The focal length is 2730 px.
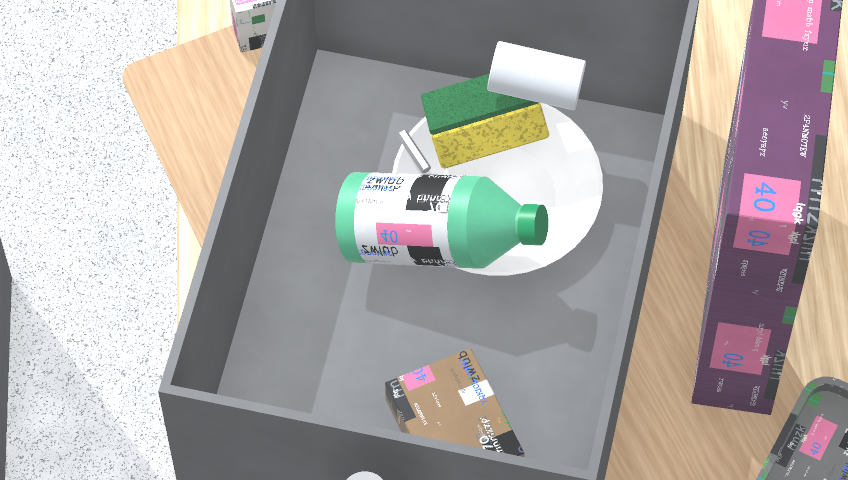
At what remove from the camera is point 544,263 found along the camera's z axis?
80.53 inches

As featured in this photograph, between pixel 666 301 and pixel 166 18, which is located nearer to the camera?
pixel 666 301

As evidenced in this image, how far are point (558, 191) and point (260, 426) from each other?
0.367 m

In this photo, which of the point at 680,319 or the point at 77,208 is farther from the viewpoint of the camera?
the point at 77,208

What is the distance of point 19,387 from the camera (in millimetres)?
2972

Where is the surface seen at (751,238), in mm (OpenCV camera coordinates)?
(215, -1, 1791)

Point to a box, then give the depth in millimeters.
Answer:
[767,202], 1773 millimeters

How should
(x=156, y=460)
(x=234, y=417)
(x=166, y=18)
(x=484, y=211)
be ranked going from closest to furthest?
(x=234, y=417)
(x=484, y=211)
(x=156, y=460)
(x=166, y=18)

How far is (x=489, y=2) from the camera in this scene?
2.055 meters

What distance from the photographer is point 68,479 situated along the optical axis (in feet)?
9.575

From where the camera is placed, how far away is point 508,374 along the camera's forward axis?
2.027 meters

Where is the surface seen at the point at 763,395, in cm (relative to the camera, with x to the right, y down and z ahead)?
(24.7, 11.3, 198.7)

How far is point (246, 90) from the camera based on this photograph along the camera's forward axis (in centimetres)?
215.3

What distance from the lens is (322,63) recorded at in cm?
216.1

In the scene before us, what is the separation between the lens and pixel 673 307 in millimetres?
2057

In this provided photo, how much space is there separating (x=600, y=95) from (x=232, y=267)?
13.45 inches

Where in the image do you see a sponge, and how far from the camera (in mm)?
(479,121), 2046 mm

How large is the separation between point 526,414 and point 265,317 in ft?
0.692

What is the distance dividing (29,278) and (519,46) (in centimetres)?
115.0
